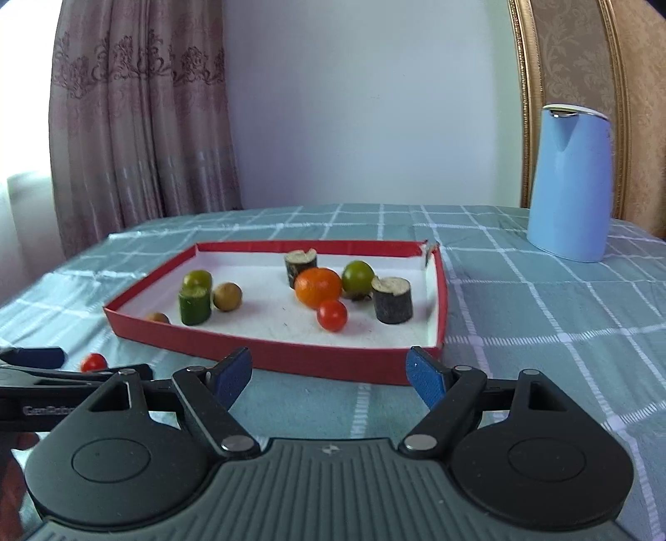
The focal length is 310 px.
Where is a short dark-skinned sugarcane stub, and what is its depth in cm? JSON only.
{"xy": [391, 294], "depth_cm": 25.8}
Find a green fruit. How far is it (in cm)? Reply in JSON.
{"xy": [357, 275], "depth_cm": 30.7}
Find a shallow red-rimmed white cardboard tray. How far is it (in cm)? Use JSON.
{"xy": [334, 359], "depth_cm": 20.1}
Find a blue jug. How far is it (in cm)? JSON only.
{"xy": [572, 192], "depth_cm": 34.0}
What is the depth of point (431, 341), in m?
0.23
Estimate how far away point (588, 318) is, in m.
0.24
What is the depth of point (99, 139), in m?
0.77
